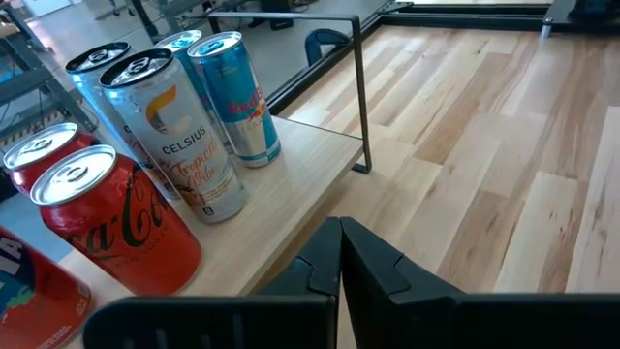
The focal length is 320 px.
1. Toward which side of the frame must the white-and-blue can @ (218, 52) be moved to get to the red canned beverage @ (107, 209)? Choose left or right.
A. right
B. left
B. left
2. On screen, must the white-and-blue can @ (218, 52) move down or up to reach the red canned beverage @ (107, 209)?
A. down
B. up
A. down
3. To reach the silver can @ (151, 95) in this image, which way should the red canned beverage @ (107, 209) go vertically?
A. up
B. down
A. up
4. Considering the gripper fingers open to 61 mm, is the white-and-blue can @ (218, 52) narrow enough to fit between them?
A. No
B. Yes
B. Yes
